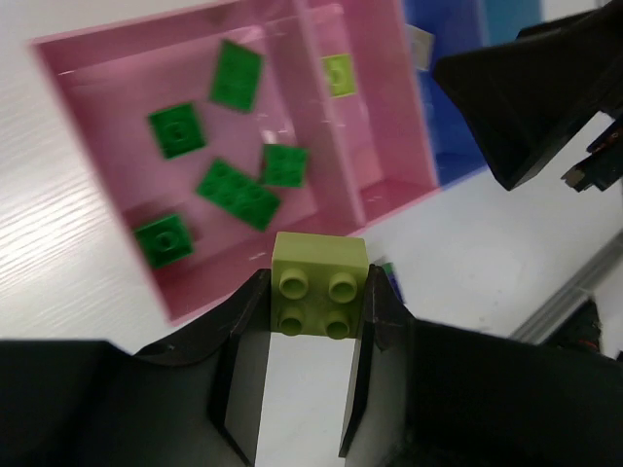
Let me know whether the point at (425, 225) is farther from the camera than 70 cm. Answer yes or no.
No
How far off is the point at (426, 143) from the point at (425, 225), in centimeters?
12.3 cm
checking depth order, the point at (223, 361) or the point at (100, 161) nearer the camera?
The point at (223, 361)
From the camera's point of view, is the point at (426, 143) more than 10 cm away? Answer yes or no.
Yes
